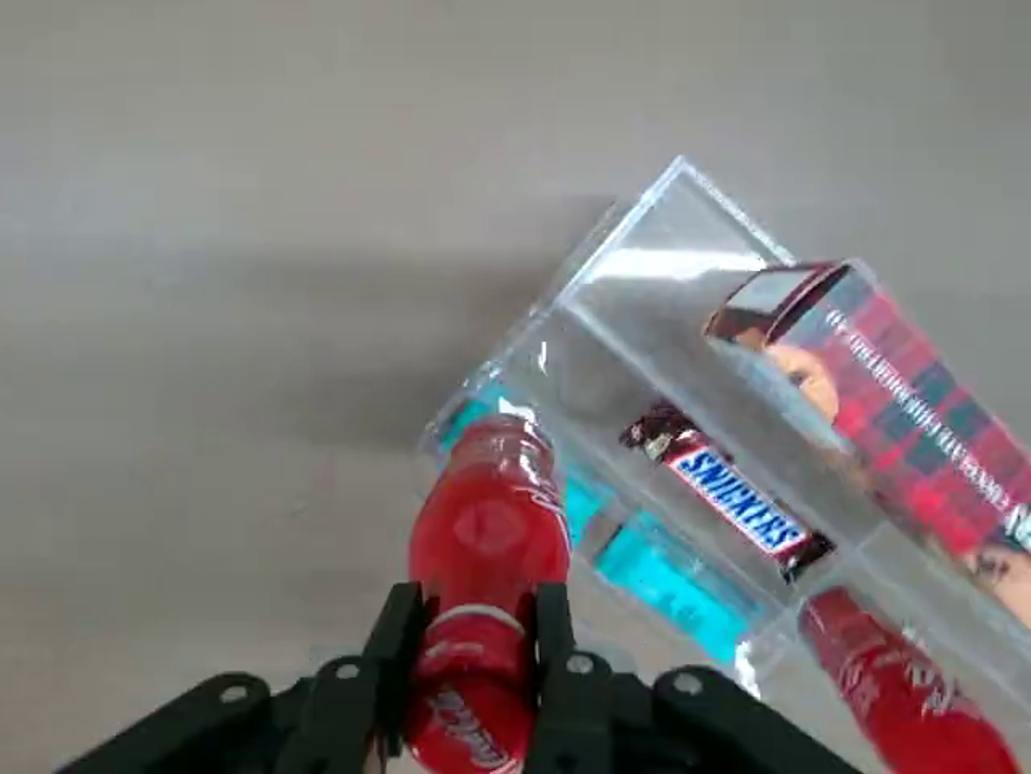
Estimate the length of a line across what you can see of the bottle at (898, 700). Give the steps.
True size: about 4.8 cm
Endpoints: (864, 732), (935, 667)
Apparent size = sqrt((935 - 864)^2 + (732 - 667)^2) = 96 px
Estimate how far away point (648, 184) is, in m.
0.414
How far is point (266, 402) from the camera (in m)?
0.452
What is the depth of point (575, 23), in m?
0.397
